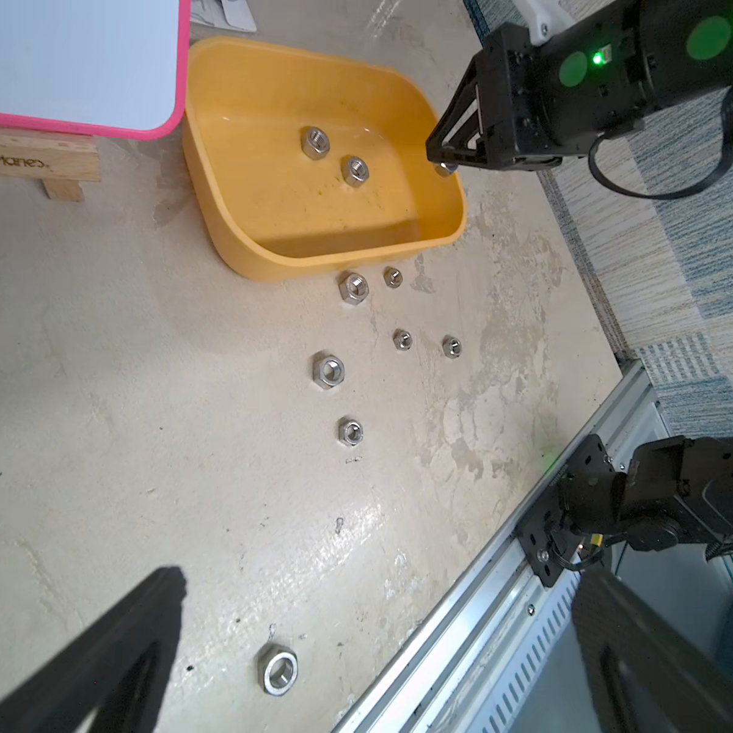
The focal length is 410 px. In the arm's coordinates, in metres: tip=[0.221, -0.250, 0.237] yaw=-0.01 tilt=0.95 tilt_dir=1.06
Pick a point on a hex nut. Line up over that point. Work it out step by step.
Hex nut: pixel (316, 146)
Spot straight below the gripper: (198, 534)
Error right in the image ≈ 0.057 m
Error up in the image ≈ 0.313 m
Image right, in the arm's axes = (cos(yaw), sin(yaw)) = (cos(-0.01), sin(-0.01)) = (1.000, -0.010)
Image up, in the arm's axes = (-sin(yaw), cos(yaw)) = (0.010, 1.000)
Move = error right * image right + error up * image up = 0.057 * (1.000, -0.010) + 0.313 * (0.010, 1.000) = (0.060, 0.312) m
Target = tip + move = (0.221, -0.250) + (0.060, 0.312) = (0.281, 0.062) m
Length of the move = sqrt(0.060^2 + 0.312^2) = 0.318 m
Already lined up (within 0.02 m)? 0.318 >= 0.02, so no
